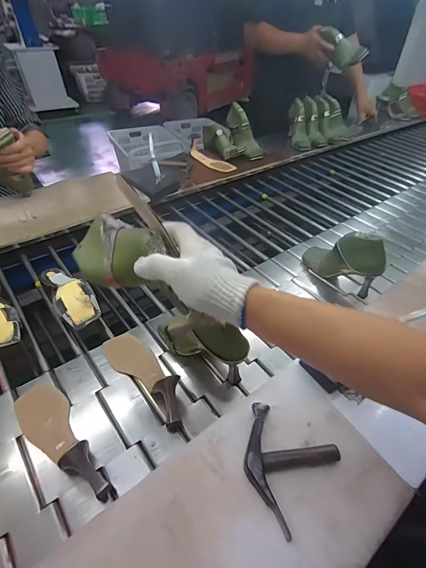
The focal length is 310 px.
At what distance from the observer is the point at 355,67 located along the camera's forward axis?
156.4cm

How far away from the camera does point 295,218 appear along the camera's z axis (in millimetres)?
1050

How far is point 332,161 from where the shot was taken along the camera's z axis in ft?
4.641

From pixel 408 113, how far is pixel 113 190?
73.23 inches

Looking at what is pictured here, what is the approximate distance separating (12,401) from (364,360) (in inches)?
22.87

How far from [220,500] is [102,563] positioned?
147mm

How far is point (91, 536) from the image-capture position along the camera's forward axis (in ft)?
1.190

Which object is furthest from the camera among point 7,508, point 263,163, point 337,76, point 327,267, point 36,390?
point 337,76

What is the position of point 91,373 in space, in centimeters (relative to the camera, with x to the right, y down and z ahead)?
(-22.5, 17.1, 59.4)

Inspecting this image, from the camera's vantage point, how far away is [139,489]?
0.396m

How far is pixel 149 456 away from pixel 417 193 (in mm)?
1292

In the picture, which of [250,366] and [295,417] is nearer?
[295,417]

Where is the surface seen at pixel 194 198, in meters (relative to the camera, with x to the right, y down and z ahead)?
(-0.056, -0.292, 1.126)

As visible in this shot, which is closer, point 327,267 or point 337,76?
point 327,267

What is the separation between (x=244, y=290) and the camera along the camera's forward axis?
342 mm

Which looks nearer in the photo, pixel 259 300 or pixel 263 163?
pixel 259 300

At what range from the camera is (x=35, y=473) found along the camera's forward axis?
464mm

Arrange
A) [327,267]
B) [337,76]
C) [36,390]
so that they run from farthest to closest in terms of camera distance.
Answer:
[337,76], [327,267], [36,390]

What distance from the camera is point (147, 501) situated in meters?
0.385

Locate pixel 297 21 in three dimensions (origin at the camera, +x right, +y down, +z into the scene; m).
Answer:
(0.460, -1.388, 1.759)

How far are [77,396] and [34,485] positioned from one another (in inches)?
5.64

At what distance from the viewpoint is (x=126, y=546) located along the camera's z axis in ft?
1.152

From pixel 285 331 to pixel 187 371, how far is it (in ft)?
1.166
